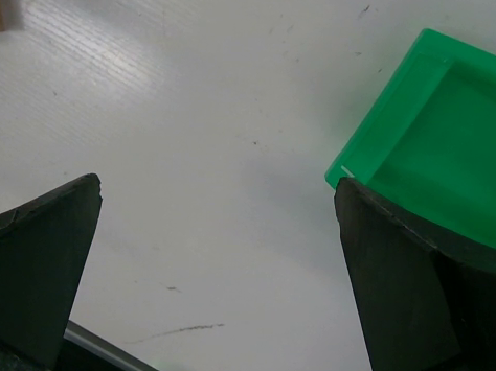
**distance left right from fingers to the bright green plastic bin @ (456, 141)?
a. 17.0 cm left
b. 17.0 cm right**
b

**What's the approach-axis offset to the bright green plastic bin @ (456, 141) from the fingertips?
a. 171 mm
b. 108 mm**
b

